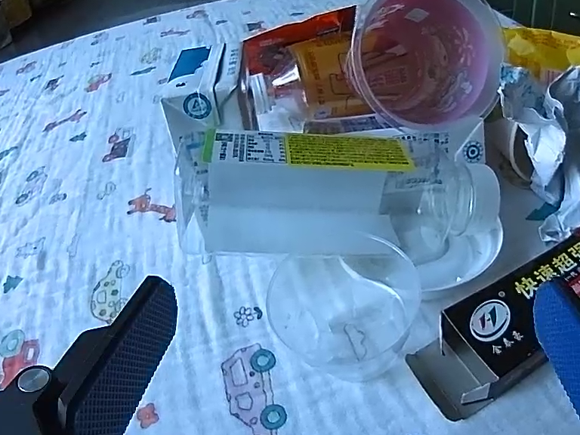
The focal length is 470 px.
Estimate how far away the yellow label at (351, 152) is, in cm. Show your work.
True size: about 6.0 cm
Endpoints: (285, 149), (409, 155)
Size in pixels = sqrt((409 - 285)^2 + (155 - 149)^2) = 124 px
Distance from the camera = focal length * true size / size in pixels = 470 * 6.0 / 124 = 22.7 cm
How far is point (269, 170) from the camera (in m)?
0.205
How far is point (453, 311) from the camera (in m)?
0.208
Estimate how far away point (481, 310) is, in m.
0.206
